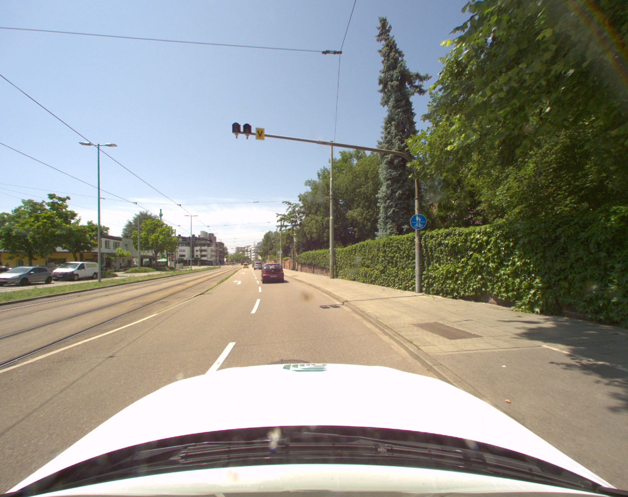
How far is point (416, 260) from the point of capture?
1103 centimetres

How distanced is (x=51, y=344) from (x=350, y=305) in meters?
7.27

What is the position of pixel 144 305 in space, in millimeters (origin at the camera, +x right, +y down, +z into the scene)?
(-6578, 2171, 10078)

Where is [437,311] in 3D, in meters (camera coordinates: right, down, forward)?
(3.24, 1.66, 7.26)

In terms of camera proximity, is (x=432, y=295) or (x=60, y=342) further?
(x=432, y=295)

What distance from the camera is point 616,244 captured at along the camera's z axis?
5.27 meters

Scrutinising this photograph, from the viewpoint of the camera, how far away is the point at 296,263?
39291mm

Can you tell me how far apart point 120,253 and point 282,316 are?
55.8m

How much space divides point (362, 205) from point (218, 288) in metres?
18.9

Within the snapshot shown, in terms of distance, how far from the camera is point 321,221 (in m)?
31.9

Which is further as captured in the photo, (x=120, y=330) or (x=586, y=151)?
(x=120, y=330)

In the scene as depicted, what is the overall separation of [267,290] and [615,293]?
41.3ft

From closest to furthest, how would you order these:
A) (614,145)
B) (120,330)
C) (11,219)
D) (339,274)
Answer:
1. (614,145)
2. (120,330)
3. (339,274)
4. (11,219)

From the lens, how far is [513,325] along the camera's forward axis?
560 cm

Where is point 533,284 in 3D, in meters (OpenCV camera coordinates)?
(5.22, 0.85, 6.68)

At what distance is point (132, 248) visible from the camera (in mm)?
55715

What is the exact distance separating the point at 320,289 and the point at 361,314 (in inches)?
251

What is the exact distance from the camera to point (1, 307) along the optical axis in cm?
940

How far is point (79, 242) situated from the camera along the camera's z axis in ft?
101

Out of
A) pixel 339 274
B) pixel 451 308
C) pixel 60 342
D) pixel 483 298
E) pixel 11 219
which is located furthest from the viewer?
pixel 11 219

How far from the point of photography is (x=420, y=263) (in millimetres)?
11024

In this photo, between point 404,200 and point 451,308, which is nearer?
point 451,308

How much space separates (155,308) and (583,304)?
1162 cm
